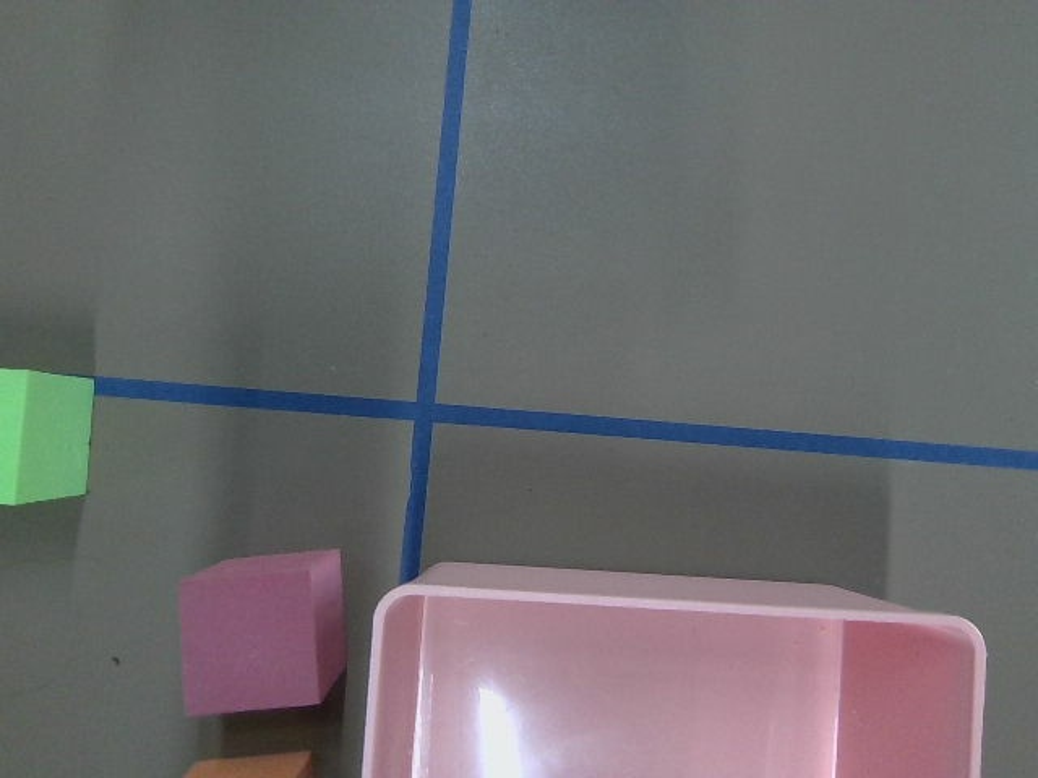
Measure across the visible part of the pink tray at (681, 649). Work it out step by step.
True size: about 24.9 cm
Opposite edges: (370, 670), (985, 670)
Size in the image = 985 - 370 = 615 px
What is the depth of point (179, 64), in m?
0.407
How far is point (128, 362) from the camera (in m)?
0.400
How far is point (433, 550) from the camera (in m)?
0.402
